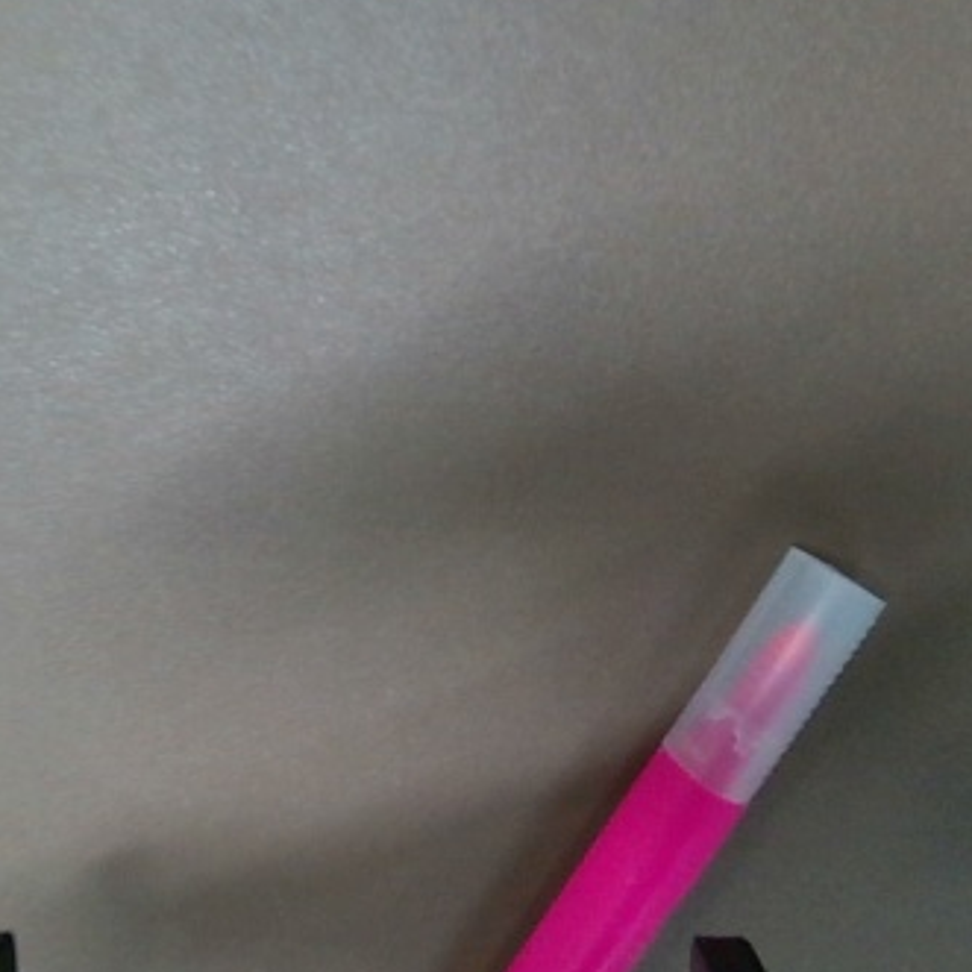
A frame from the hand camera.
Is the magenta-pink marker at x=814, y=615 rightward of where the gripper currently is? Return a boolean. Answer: true
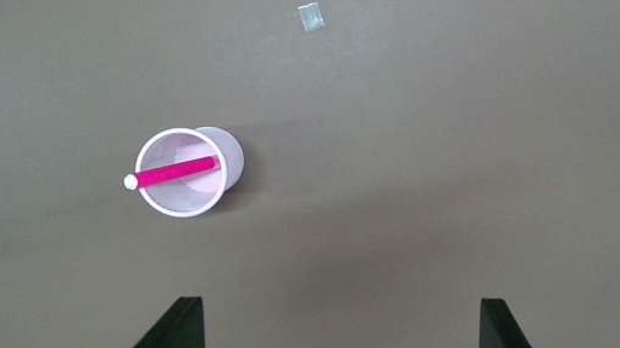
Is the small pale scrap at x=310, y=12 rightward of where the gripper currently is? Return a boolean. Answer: false
